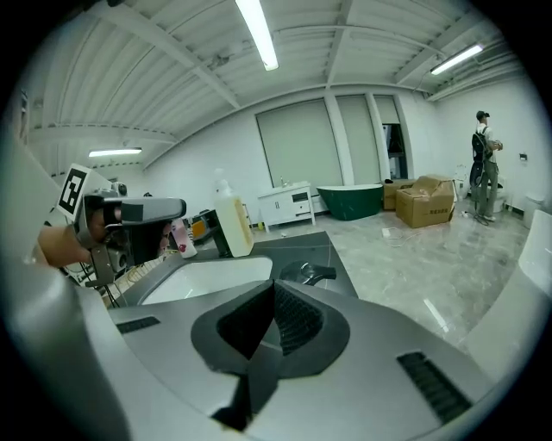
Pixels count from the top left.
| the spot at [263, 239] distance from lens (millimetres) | 2337 |
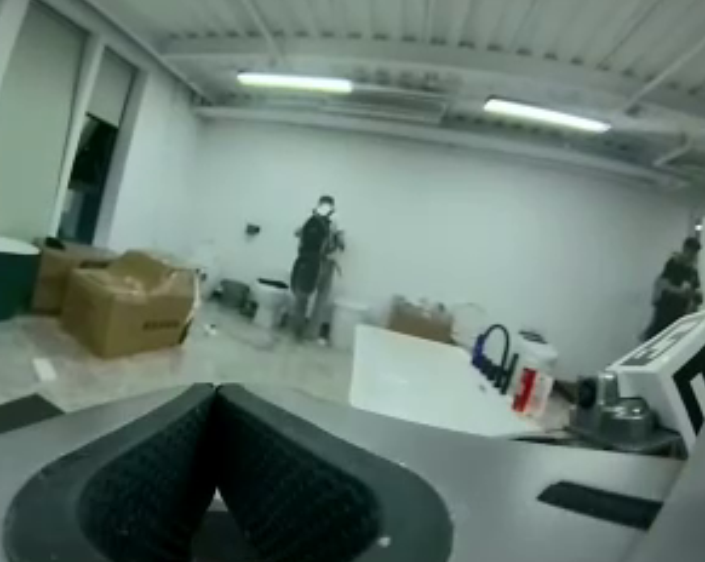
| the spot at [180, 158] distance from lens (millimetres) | 4207 |
